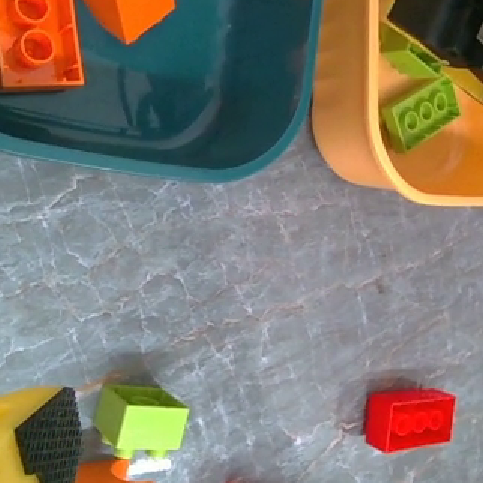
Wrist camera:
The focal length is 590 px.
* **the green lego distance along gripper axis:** 12.0 cm
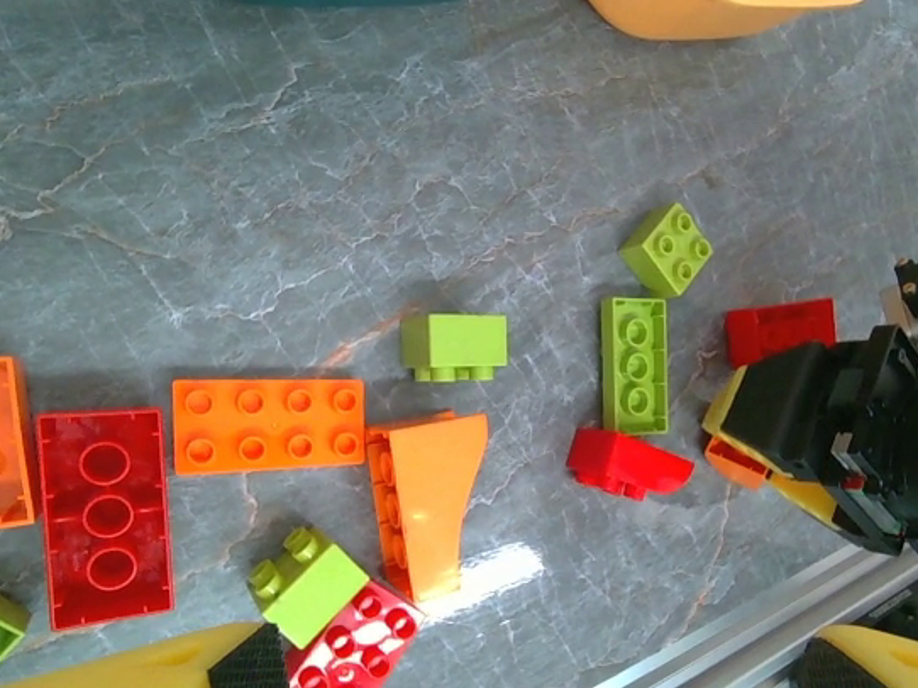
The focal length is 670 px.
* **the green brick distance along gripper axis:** 22.6 cm
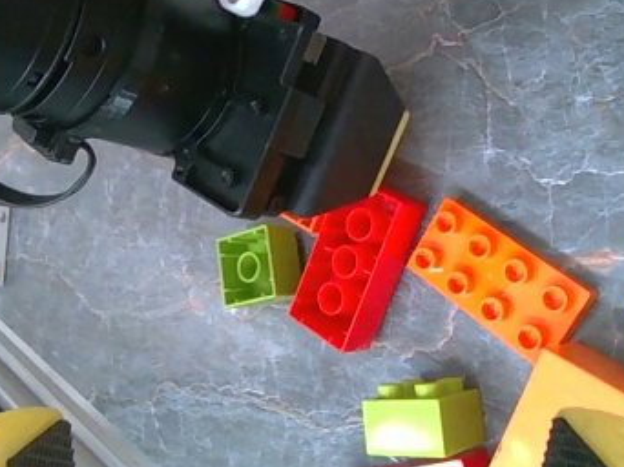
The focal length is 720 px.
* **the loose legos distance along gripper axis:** 11.2 cm
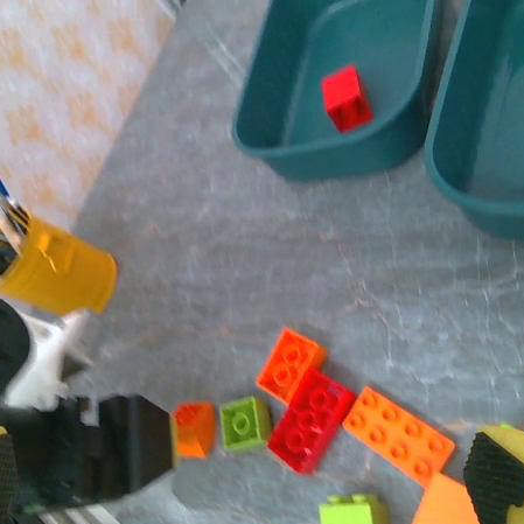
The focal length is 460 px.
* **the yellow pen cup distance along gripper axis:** 35.1 cm
